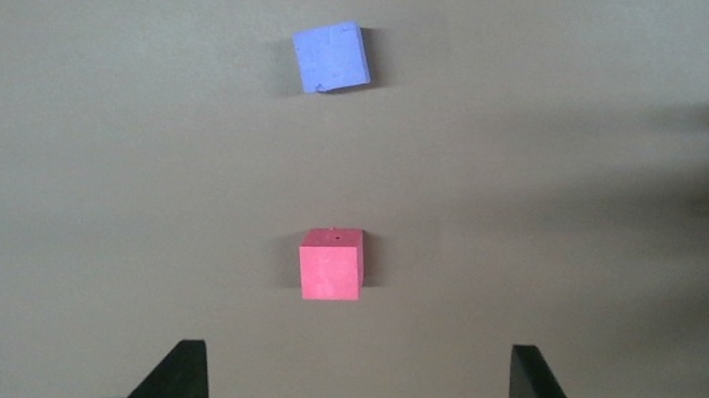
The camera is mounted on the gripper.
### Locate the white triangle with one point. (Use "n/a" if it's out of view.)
n/a

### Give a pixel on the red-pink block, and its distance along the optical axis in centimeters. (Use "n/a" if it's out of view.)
<331, 263>, 53.4 cm

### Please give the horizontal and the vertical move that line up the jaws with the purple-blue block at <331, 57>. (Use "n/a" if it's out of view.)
left: 4.8 cm, then up: 14.9 cm

